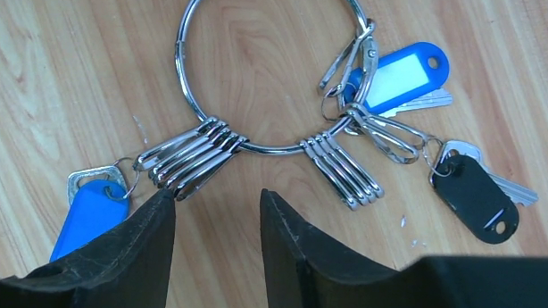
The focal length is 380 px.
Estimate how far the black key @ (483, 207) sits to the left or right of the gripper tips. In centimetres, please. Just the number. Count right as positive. 12.4
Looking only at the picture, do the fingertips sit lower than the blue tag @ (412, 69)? yes
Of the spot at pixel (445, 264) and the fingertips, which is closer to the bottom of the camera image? the spot at pixel (445, 264)
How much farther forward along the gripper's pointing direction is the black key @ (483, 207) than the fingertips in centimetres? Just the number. 0.9
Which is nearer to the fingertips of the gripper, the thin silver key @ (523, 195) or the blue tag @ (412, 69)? blue tag
